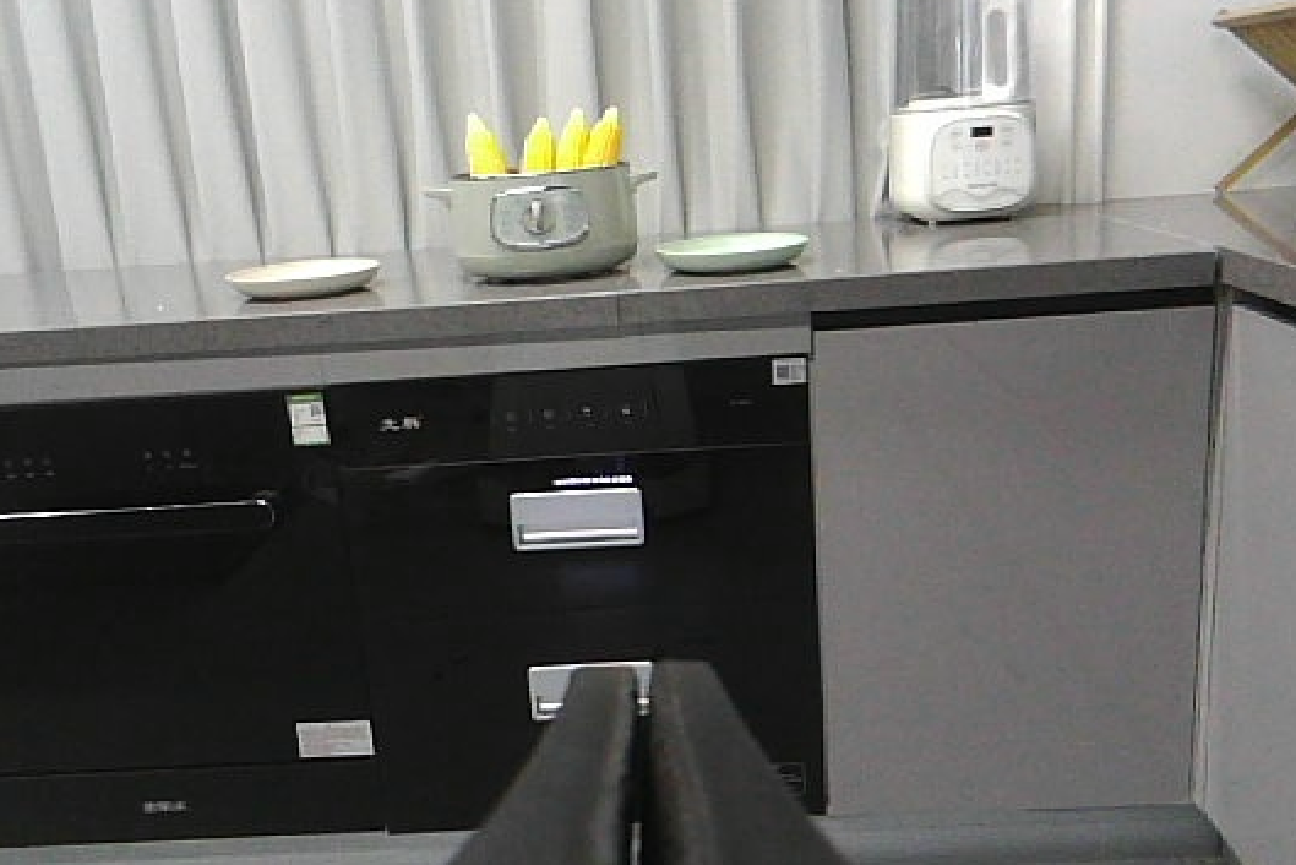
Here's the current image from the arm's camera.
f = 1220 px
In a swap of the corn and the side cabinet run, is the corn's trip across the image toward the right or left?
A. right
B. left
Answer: A. right
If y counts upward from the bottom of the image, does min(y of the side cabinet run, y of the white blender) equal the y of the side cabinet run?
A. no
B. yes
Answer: B. yes
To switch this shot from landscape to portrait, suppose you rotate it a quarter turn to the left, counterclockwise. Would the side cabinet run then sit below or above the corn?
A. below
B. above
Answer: B. above
